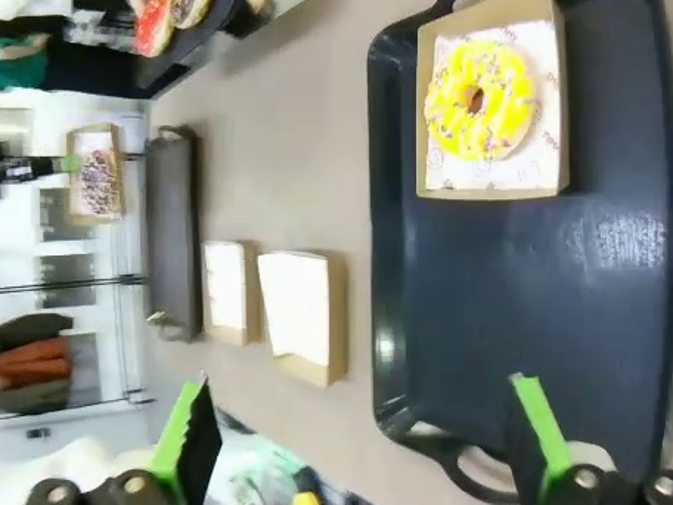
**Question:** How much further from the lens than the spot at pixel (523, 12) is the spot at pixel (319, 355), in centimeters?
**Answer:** I'd say 25.3 centimeters.

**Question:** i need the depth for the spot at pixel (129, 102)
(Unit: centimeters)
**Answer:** Around 406.3 centimeters.

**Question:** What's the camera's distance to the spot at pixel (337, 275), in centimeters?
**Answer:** Depth: 57.1 centimeters.

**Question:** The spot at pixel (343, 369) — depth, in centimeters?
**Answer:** The depth is 58.4 centimeters.

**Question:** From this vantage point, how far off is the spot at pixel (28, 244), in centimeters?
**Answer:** The spot at pixel (28, 244) sits about 376.6 centimeters away.

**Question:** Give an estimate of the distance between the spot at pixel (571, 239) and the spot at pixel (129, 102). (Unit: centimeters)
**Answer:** Around 433.0 centimeters.

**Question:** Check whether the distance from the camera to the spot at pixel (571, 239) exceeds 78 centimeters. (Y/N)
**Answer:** N

